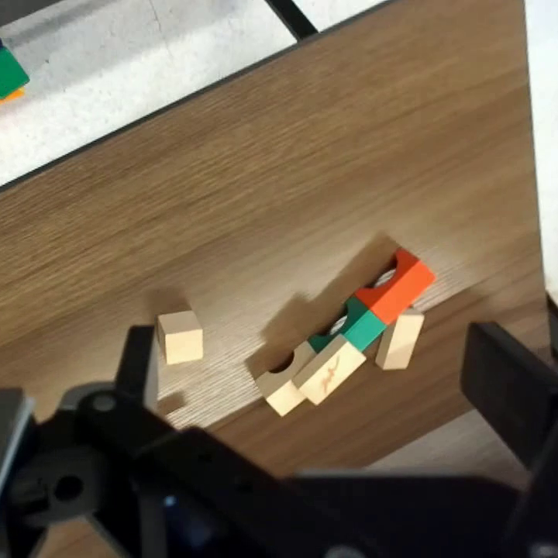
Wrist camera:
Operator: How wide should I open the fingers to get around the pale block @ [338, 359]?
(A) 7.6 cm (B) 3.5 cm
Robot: (B)
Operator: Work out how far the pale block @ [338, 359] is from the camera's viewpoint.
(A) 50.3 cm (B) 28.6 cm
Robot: (A)
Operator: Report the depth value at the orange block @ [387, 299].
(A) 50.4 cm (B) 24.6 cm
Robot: (A)
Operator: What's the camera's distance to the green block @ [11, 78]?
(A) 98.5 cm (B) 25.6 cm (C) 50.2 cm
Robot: (A)
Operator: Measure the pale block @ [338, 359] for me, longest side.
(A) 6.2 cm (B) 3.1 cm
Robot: (A)
